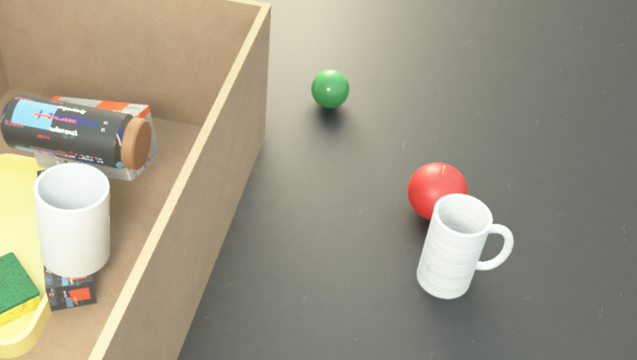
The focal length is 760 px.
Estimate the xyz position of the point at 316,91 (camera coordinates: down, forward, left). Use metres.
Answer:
(-0.132, 1.139, 0.003)

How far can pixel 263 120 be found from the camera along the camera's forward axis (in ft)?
3.529

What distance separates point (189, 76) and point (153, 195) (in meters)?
0.174

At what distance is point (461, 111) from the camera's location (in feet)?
3.914

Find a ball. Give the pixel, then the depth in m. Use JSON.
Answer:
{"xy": [330, 88], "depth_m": 1.130}

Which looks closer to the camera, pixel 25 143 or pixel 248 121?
pixel 25 143

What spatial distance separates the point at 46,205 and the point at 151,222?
0.684 ft

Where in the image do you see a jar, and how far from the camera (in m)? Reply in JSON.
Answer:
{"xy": [76, 131], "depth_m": 0.814}

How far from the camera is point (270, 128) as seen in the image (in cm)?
112.5

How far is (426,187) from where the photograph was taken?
38.38 inches

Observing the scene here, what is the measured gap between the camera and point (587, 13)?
56.62 inches

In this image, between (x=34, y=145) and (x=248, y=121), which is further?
(x=248, y=121)

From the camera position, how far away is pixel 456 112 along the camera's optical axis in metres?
1.190

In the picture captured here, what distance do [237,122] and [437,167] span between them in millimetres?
270

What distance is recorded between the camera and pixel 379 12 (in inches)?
54.38

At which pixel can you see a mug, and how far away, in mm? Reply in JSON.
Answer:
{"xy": [457, 250], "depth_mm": 865}

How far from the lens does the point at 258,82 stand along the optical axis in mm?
980

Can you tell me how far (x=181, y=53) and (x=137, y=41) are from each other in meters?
0.062

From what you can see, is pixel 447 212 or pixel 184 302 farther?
pixel 447 212

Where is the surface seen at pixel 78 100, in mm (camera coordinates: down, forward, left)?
(-100, 962, 303)
